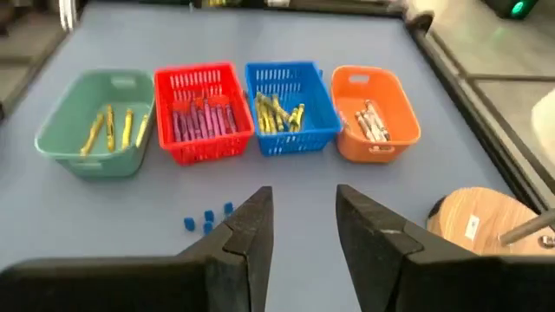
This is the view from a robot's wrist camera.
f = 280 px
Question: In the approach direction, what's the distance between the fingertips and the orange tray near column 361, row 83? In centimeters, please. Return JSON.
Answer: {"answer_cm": 38.1}

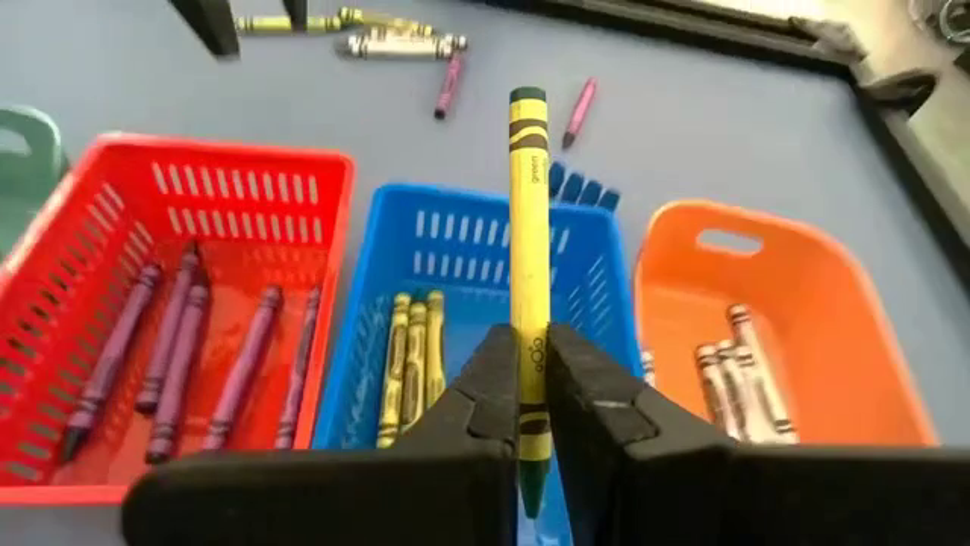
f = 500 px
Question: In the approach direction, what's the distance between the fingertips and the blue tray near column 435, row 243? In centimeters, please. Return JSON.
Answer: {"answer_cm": 13.9}

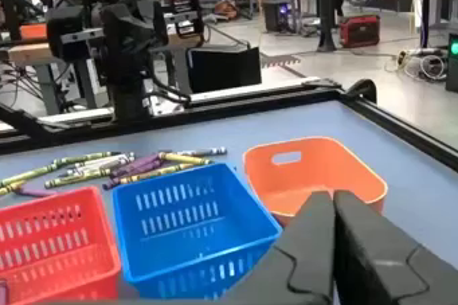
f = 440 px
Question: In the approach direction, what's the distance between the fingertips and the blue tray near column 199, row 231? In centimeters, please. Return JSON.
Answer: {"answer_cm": 27.3}

